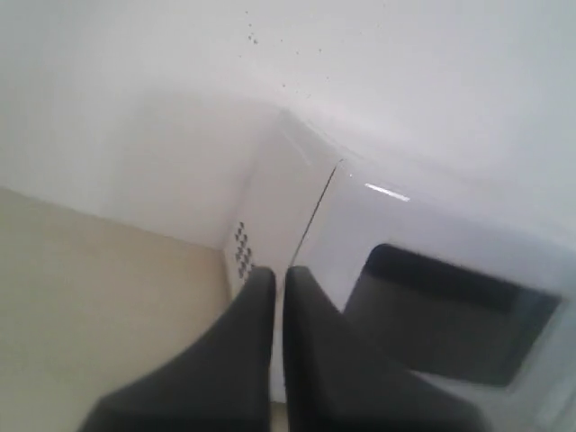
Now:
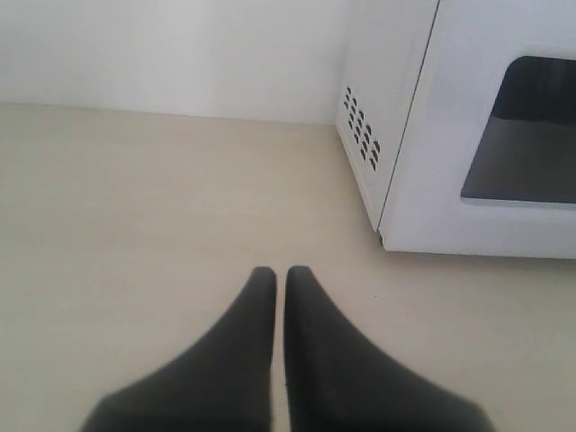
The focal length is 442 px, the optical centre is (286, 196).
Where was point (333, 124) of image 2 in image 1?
[220, 250]
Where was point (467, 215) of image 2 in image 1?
hidden
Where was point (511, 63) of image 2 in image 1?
[376, 246]
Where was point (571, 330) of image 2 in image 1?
out of view
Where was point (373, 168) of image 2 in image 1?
hidden
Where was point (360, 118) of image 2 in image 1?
[247, 254]
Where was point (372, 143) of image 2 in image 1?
hidden
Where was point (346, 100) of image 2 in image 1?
[238, 233]
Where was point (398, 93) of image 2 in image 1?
[284, 245]
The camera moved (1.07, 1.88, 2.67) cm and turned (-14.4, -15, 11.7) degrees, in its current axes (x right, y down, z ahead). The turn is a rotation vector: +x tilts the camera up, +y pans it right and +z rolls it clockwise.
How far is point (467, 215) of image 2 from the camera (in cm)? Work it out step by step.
Same point in image 1: hidden, so can't triangulate
Depth ≈ 39.6 cm
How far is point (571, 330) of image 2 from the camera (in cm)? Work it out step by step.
Same point in image 1: out of view, so can't triangulate
Depth ≈ 37.5 cm
